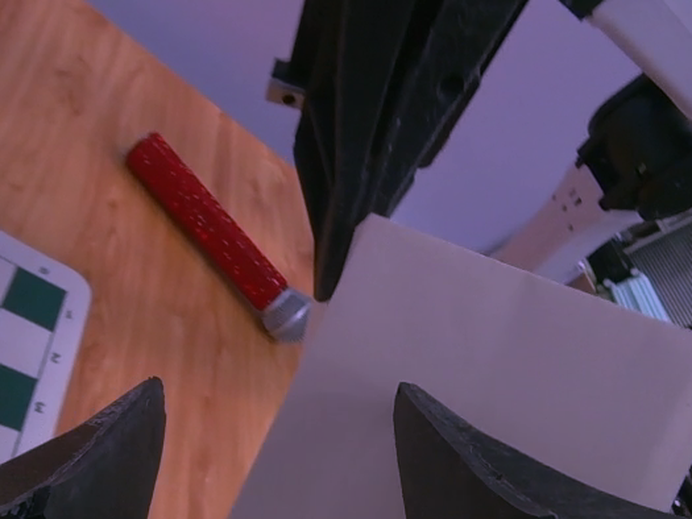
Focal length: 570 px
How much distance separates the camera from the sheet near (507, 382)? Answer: 14.5 cm
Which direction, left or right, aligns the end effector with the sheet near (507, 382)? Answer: Right
